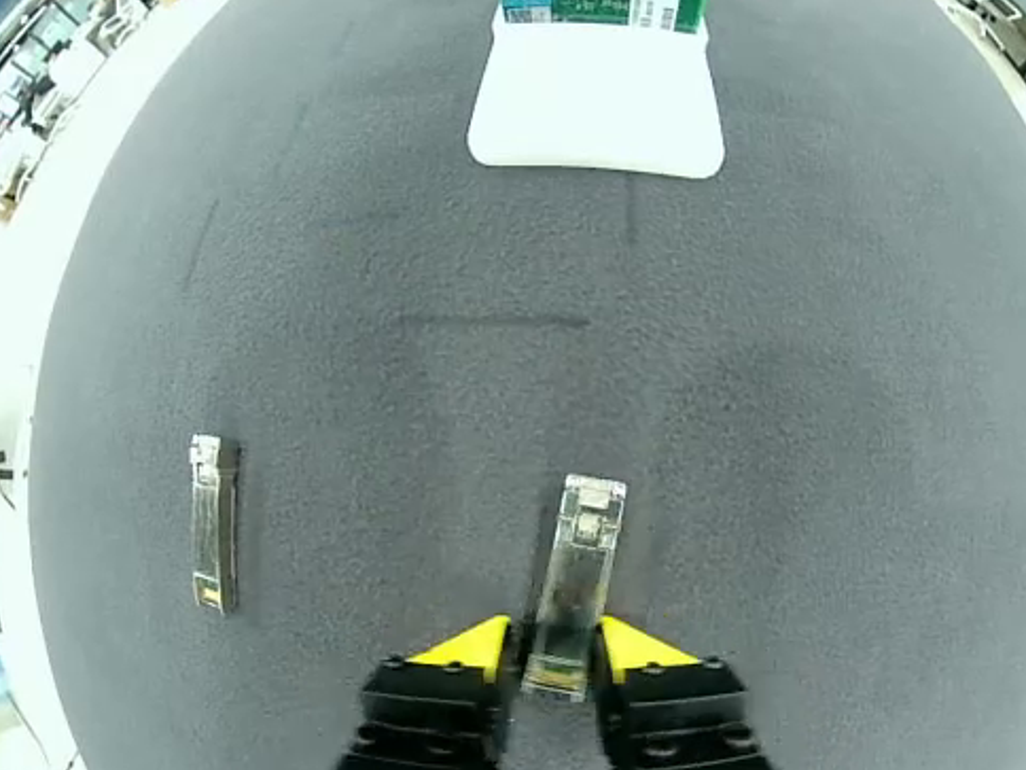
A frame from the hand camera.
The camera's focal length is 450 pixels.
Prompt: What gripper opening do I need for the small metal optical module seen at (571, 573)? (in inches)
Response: 0.6 inches

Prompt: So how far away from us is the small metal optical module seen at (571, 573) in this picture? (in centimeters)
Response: 10.3 centimeters

